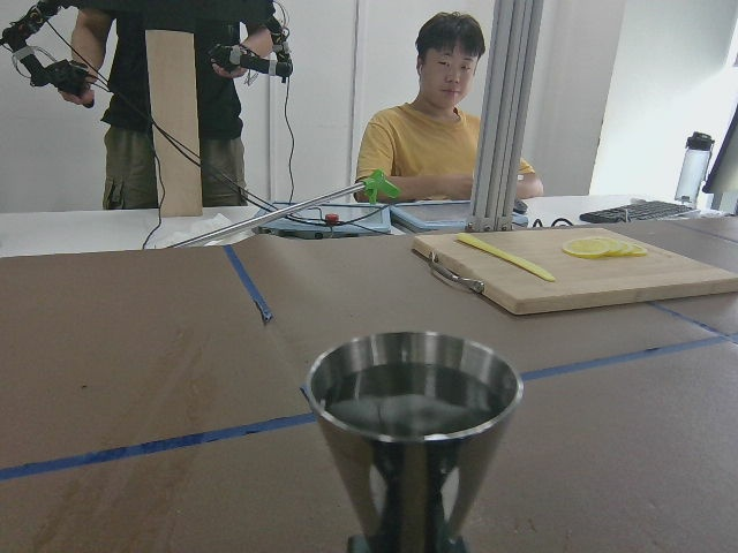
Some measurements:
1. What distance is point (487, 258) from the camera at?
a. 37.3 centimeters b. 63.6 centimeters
b
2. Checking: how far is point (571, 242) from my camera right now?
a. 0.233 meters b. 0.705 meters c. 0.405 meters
b
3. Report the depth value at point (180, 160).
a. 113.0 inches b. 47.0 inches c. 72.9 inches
b
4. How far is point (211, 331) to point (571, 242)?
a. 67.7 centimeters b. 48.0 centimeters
b
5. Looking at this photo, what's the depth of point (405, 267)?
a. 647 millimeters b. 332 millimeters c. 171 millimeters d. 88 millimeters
a
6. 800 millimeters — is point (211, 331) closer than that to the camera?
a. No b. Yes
b
